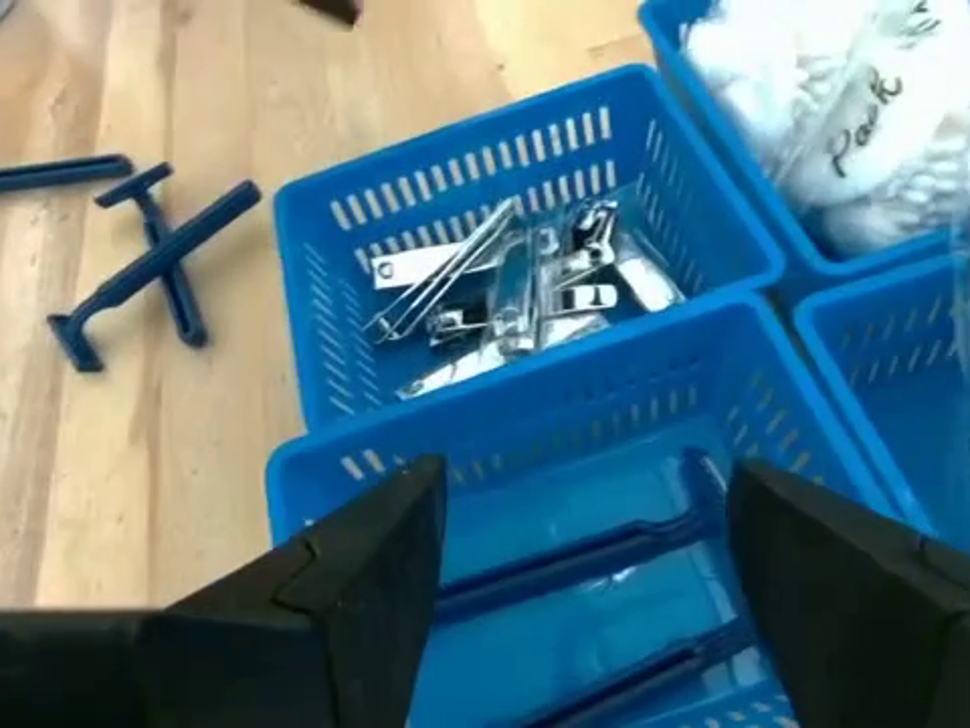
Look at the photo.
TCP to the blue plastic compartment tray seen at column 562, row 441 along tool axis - 10.0 cm.
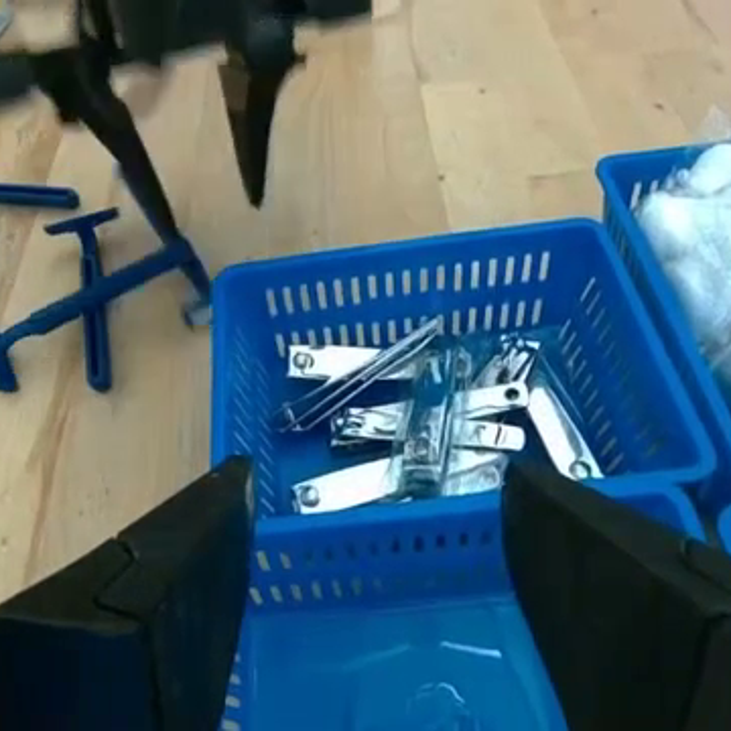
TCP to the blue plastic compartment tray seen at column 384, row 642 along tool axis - 8.1 cm.
